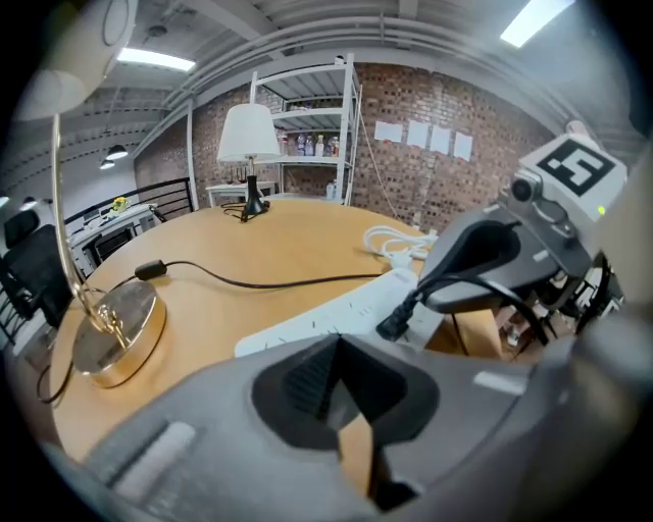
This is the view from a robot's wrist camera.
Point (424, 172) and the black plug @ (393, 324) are 189.2 centimeters apart.
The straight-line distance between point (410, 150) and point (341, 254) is 175.5 centimeters.
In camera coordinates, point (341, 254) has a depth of 28.5 centimeters.
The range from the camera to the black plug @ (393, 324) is 11.4 centimeters.
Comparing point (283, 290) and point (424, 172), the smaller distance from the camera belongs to point (283, 290).
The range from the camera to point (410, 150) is 131.9 centimeters.
